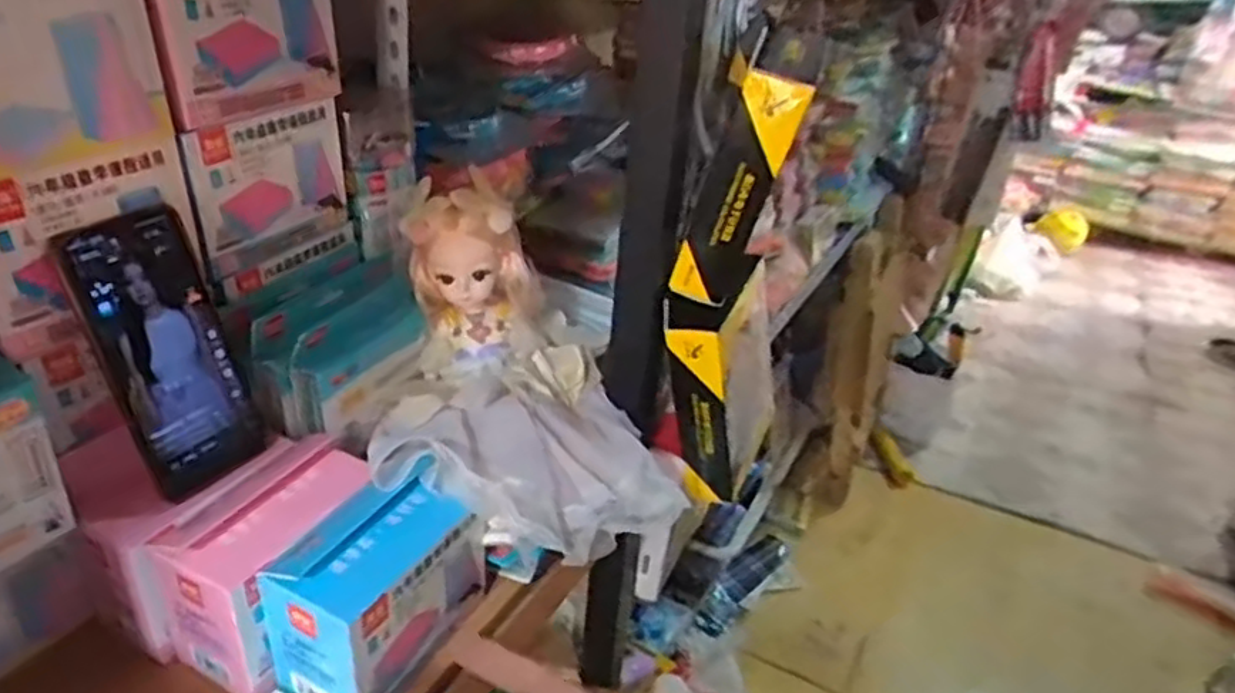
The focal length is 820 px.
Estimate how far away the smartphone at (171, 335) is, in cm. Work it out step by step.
Edge pixels: (110, 219), (217, 480)
Actual size parallel to the image plane ≈ 16.7 cm
Apparent size = √((217 − 110)² + (480 − 219)²) = 282 px
Depth = focal length × actual size / apparent size = 820 × 16.7 / 282 = 48.6 cm
